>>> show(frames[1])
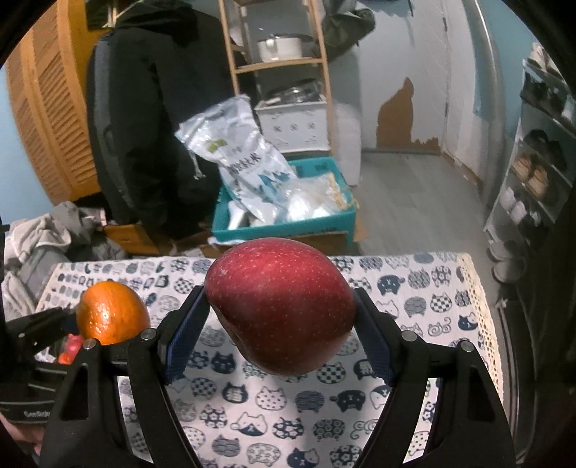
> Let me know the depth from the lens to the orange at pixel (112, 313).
Roughly 10.8 centimetres
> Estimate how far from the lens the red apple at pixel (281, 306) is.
Roughly 8.6 centimetres
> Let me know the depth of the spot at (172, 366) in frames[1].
Roughly 6.4 centimetres
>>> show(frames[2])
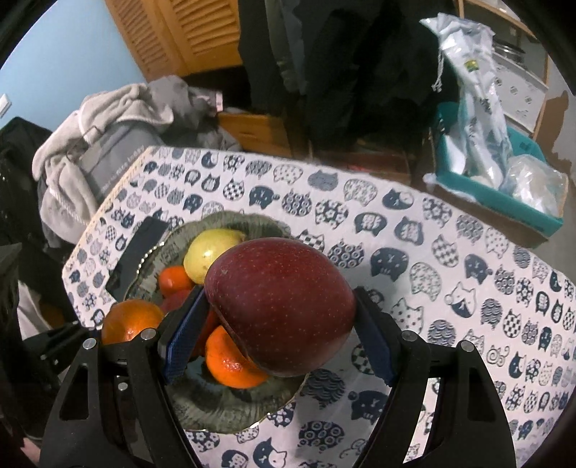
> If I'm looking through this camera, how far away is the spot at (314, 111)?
Roughly 41.9 centimetres
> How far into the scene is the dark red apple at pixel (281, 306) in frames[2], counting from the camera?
Roughly 8.1 centimetres
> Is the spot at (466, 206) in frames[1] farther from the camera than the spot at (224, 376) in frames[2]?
Yes
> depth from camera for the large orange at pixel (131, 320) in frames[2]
Roughly 11.9 centimetres
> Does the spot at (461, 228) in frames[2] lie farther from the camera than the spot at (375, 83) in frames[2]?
No
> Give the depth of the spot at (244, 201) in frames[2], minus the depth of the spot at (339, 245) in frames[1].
-23.6 centimetres
